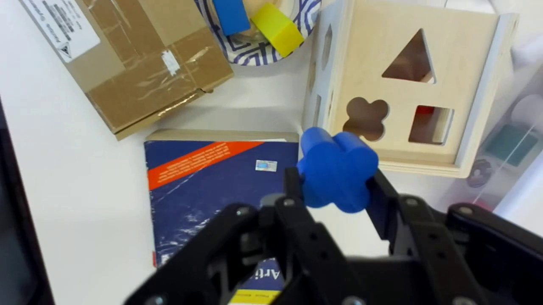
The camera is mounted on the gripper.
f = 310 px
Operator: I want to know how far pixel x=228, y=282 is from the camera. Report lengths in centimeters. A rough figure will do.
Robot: 11 centimetres
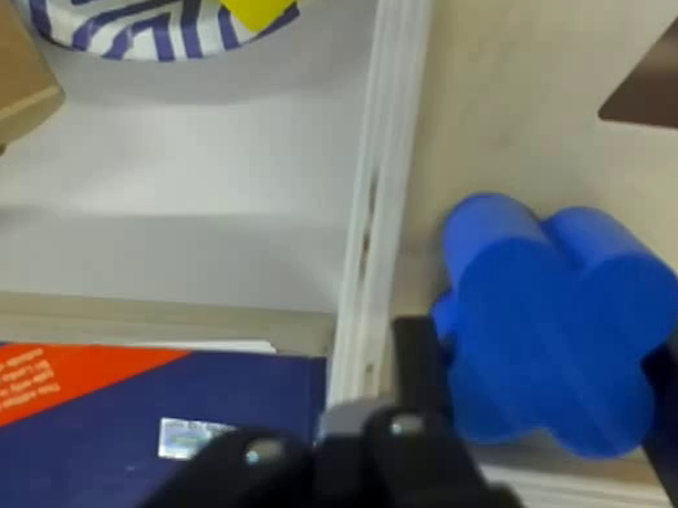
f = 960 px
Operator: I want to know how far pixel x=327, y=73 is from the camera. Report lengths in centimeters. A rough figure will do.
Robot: 32 centimetres
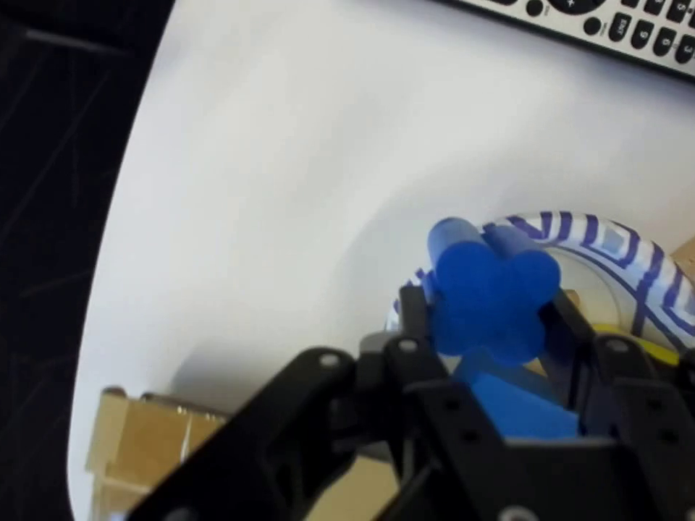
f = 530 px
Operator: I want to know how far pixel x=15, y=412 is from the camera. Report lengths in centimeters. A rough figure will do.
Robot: 121 centimetres
